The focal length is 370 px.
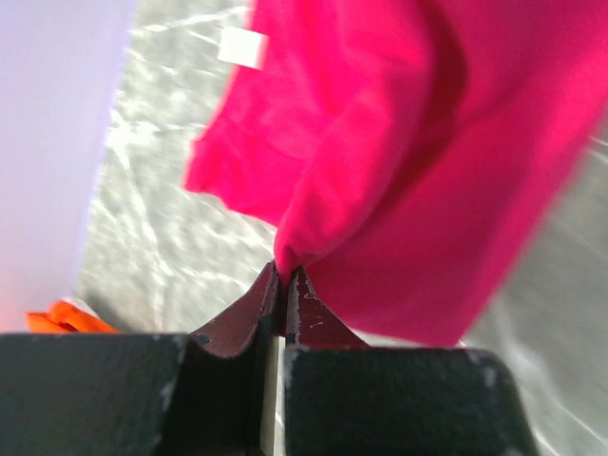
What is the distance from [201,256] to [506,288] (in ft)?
0.770

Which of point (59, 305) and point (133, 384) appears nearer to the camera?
point (133, 384)

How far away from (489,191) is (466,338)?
0.081 m

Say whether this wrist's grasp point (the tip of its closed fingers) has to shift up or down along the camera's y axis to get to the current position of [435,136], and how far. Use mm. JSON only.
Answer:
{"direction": "up", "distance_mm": 66}

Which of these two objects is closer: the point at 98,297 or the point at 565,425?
the point at 565,425

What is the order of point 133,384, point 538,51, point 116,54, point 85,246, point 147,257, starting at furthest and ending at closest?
point 85,246, point 116,54, point 147,257, point 538,51, point 133,384

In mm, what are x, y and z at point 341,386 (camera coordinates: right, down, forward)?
(3, 13, 31)

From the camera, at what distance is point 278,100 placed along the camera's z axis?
0.273 m

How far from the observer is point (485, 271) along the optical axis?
0.191m

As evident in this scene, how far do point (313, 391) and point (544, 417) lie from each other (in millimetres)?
209

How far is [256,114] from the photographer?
284mm

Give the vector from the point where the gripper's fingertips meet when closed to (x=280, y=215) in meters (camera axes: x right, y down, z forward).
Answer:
(-0.010, -0.029, 0.118)

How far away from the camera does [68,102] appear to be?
15.09 inches

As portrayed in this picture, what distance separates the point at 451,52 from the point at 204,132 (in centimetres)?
21.5

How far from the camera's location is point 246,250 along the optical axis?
0.295 metres

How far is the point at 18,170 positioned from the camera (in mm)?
371

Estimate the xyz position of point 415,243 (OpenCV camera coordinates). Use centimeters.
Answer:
(5.7, 0.7, 18.9)

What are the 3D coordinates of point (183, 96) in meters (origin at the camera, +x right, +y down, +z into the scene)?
(-0.111, -0.125, 0.345)

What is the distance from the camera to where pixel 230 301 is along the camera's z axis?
304mm

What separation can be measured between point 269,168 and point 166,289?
0.162 m

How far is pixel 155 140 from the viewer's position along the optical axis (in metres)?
0.367

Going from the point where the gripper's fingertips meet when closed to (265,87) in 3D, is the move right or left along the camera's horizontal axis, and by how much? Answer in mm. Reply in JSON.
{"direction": "left", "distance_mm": 22}

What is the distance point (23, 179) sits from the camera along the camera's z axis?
0.376m

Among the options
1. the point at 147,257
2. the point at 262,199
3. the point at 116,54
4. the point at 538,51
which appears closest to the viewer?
the point at 538,51

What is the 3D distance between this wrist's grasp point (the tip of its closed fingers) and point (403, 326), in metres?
0.080

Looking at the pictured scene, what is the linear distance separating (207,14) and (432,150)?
258mm

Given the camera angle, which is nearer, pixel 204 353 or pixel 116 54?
pixel 204 353
